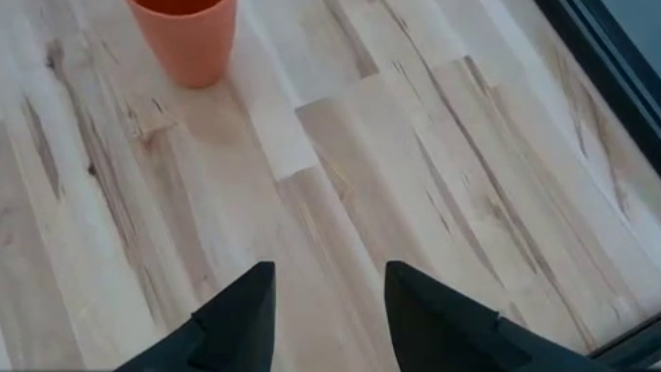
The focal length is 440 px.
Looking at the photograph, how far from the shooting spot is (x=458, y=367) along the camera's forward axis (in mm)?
71

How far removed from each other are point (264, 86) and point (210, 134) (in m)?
0.06

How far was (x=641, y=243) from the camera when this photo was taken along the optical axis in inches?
15.30

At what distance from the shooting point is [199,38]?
29.3 cm

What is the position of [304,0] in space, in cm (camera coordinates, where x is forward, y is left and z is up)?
(41.2, 2.5, 17.1)

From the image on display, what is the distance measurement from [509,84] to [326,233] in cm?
22.4

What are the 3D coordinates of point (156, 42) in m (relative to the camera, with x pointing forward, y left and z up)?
(0.299, 0.121, 0.100)

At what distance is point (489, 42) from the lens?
0.43 m

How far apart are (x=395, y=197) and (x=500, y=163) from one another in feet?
0.33

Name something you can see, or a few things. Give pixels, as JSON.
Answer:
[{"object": "orange-red bowl", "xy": [181, 14]}]

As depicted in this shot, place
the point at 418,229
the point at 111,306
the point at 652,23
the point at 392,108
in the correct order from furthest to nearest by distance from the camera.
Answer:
the point at 652,23
the point at 392,108
the point at 418,229
the point at 111,306

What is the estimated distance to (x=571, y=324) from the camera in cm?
35.6

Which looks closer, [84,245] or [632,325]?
[84,245]

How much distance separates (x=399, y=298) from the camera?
9.6 centimetres

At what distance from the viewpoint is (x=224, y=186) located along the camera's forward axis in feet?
1.12

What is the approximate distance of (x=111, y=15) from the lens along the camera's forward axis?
0.38 meters

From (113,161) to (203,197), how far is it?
0.08 m

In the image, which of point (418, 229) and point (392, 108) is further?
point (392, 108)
